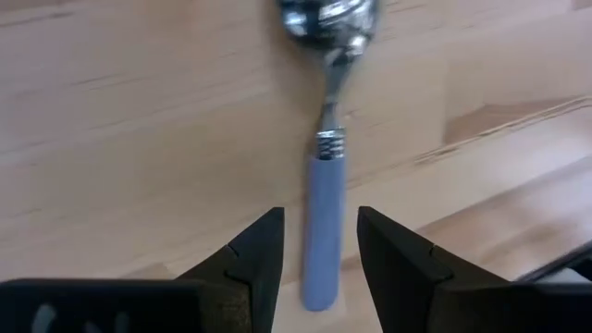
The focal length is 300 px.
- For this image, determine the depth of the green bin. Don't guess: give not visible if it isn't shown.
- not visible
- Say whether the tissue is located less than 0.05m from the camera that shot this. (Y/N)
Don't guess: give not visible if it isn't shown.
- not visible
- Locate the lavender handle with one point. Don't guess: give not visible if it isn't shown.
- (323, 222)
